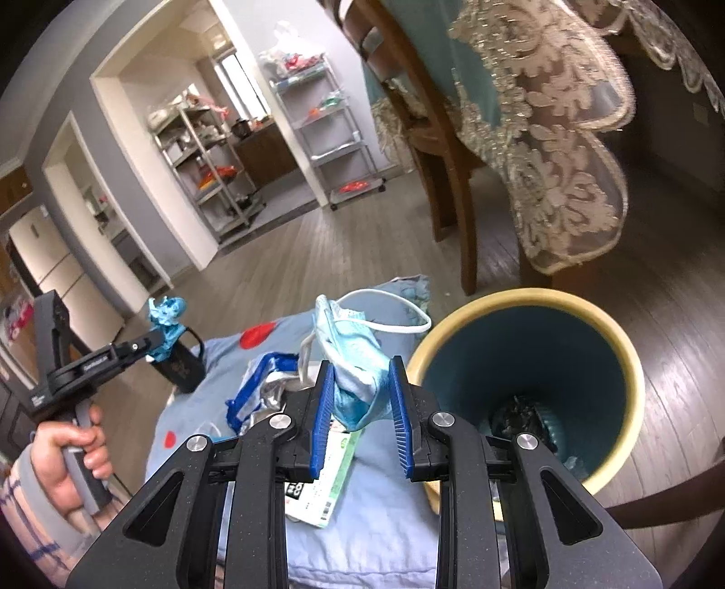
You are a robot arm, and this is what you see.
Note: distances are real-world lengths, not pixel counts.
**Question:** Compute the norm of the vector from the point at column 345, row 484 to the point at column 198, row 101. Reply in plain English.
**Answer:** Taking depth into account, the point at column 345, row 484 and the point at column 198, row 101 are 335 cm apart.

**Question:** Camera distance of the point at column 265, row 169? Reply in plain English.
**Answer:** The point at column 265, row 169 sits 317 cm from the camera.

**Question:** Compare the depth of the point at column 148, row 140 and the point at column 477, row 89. Which is farther? Reply in plain English.
**Answer:** Between the point at column 148, row 140 and the point at column 477, row 89, the greater distance from the camera belongs to the point at column 148, row 140.

**Question:** Work out how far the point at column 148, row 140 is from the point at column 364, row 113. Reply in plain English.
**Answer:** The 3D distance between the point at column 148, row 140 and the point at column 364, row 113 comes to 181 cm.

**Question:** In this picture, how far from the camera is the point at column 345, row 484? Reply in plain English.
**Answer:** The point at column 345, row 484 has a depth from the camera of 25 cm.

**Question:** In this picture, how far from the camera is the point at column 364, row 113? Reply in plain English.
**Answer:** Along the camera's viewing axis, the point at column 364, row 113 is 133 cm out.

**Question:** Distance from camera to the point at column 198, row 101: does it exceed 110 cm?
**Answer:** Yes

